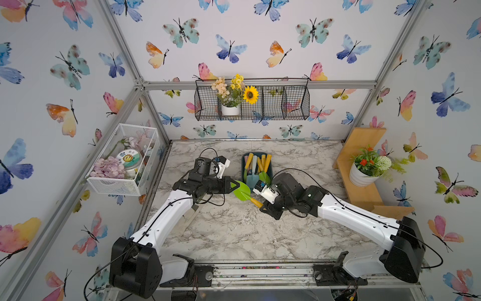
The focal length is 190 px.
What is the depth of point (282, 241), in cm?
84.6
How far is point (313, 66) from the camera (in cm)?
90.9
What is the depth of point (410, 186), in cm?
79.8
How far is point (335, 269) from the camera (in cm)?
67.6
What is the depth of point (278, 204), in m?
0.667
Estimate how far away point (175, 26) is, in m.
0.780
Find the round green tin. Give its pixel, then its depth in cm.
(130, 158), 66.7 cm
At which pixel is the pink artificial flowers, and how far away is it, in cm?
(110, 167), 60.8 cm
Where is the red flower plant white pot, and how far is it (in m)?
(366, 168), 0.832 m
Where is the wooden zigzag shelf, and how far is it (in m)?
(351, 139), 0.921 m
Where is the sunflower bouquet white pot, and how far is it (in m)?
(232, 93), 0.879 m
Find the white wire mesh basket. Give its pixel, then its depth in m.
(125, 163), 0.653 m
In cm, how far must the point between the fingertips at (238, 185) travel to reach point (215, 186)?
13.4
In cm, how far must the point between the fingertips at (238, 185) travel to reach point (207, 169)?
18.7
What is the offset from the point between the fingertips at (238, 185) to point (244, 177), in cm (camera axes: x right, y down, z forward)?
1.8, -1.6, 19.0
